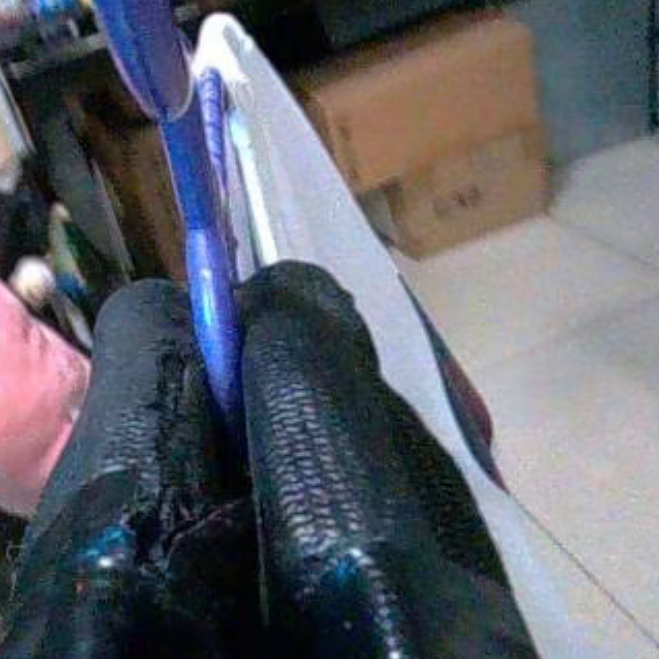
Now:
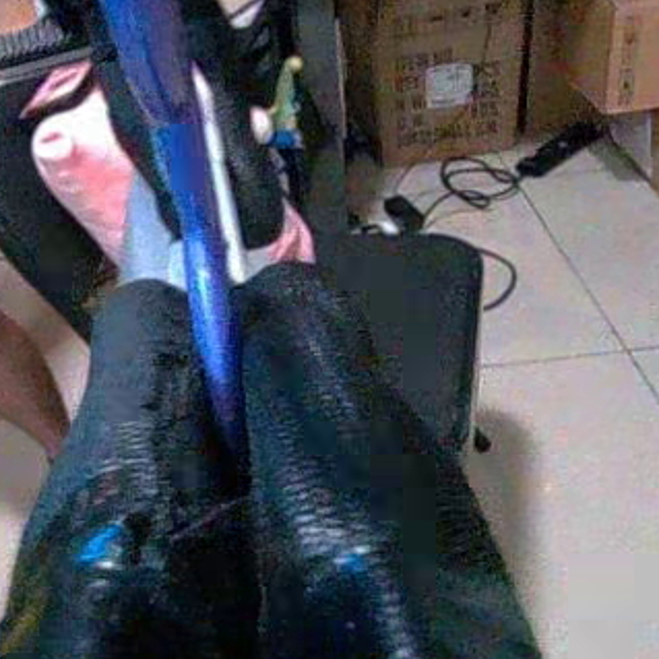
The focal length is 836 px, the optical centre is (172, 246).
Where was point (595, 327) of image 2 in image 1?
hidden
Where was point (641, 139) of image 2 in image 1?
[381, 213]
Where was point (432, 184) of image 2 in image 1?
hidden
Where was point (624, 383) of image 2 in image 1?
hidden
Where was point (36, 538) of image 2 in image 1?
on the gripper
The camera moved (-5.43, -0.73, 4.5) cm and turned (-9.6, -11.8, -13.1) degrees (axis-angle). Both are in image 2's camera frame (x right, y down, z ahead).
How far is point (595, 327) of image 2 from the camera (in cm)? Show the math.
Same point in image 1: hidden, so can't triangulate
Estimated depth: about 126.1 cm
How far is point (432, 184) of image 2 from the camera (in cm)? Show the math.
Same point in image 1: hidden, so can't triangulate
Estimated depth: about 169.5 cm
